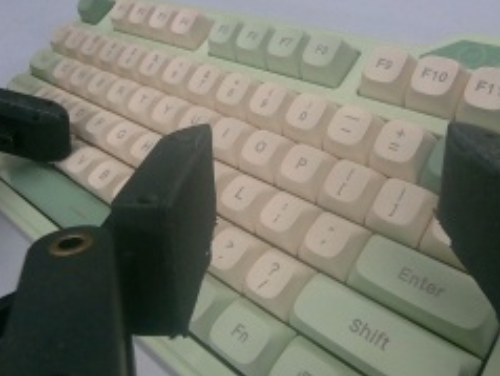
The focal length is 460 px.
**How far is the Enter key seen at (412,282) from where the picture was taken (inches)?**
Approx. 4.9 in.

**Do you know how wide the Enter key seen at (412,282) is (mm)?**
Approx. 17 mm.

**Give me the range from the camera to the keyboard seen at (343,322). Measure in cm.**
Approx. 12.4 cm.

